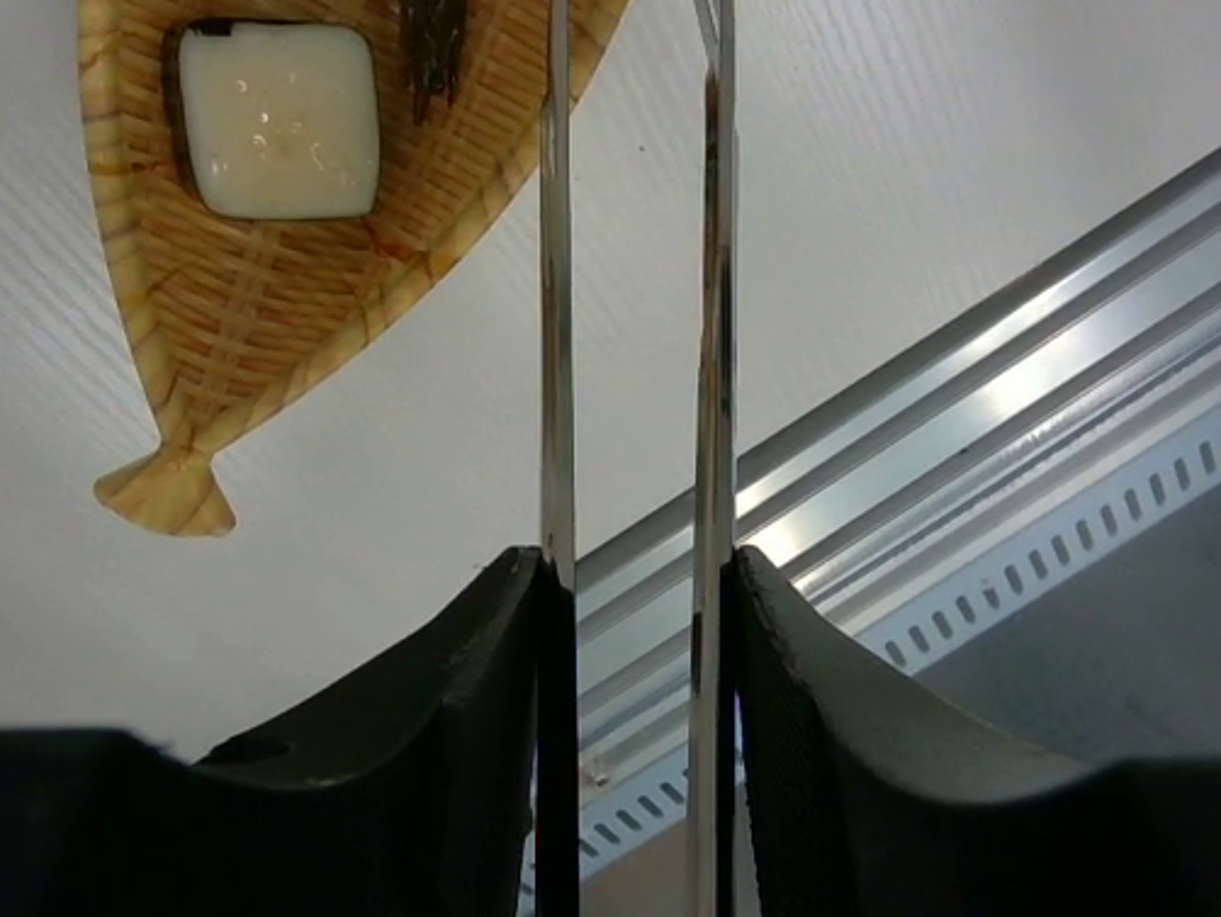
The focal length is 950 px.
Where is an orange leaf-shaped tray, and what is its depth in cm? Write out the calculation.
Location: (242, 312)
Opposite edges: (96, 198), (509, 198)
Size in pixels = 509 − 96 = 413 px
Actual size ≈ 9.2 cm
Depth = focal length × actual size / size in pixels = 950 × 9.2 / 413 = 21.2 cm
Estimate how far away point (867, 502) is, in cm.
34.7
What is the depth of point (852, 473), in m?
0.340
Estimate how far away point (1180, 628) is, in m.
0.426
